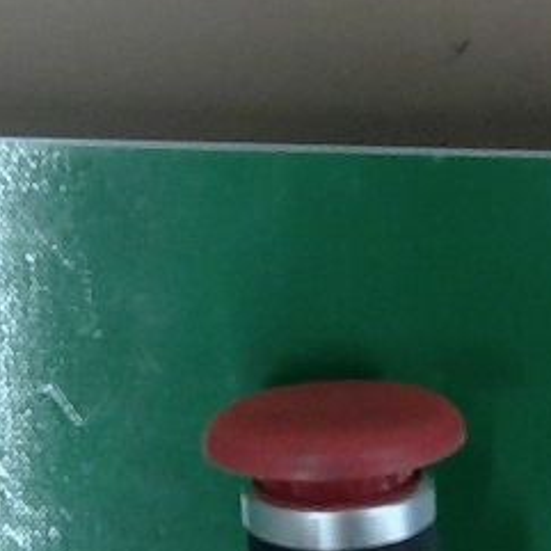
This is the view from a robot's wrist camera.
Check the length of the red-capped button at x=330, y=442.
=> 3.8 cm
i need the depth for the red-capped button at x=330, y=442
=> 15.2 cm
